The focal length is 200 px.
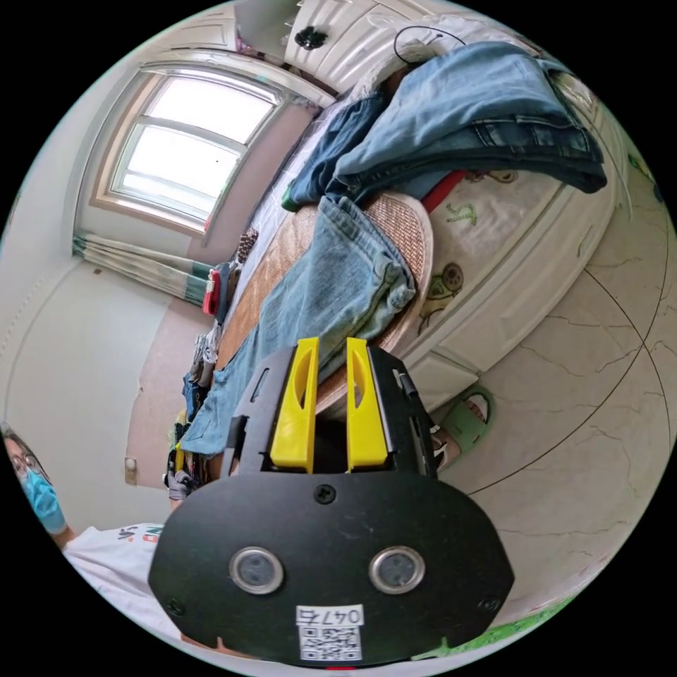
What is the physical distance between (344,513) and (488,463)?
0.91 metres

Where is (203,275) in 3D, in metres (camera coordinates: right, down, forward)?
(-2.032, -1.044, 2.417)

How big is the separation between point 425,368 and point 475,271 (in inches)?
9.19

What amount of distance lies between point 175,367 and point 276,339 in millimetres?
2512

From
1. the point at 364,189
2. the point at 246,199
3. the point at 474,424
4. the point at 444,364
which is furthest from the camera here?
the point at 246,199

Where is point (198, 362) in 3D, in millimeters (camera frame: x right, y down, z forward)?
(-1118, 122, 1323)

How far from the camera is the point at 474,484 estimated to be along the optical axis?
59.7 cm

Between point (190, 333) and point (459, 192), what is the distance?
3214mm

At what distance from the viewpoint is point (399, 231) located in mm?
252

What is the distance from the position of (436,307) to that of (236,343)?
0.93 m

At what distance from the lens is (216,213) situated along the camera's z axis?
2101 millimetres

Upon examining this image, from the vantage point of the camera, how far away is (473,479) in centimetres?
60.8

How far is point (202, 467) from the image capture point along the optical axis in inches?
39.24

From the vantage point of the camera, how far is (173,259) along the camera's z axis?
2.11 meters

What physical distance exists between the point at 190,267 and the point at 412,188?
3.22 m

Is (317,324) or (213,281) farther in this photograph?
(213,281)

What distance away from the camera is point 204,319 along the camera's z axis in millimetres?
2659

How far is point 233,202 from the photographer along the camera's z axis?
2.09m

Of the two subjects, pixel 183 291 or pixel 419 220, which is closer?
pixel 419 220

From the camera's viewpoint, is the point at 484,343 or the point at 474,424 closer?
the point at 484,343

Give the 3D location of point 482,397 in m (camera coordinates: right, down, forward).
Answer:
(0.560, 0.202, 0.660)

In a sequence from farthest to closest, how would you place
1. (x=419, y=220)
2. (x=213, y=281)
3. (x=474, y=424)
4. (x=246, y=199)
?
(x=246, y=199) → (x=213, y=281) → (x=474, y=424) → (x=419, y=220)

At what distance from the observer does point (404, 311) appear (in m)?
0.22
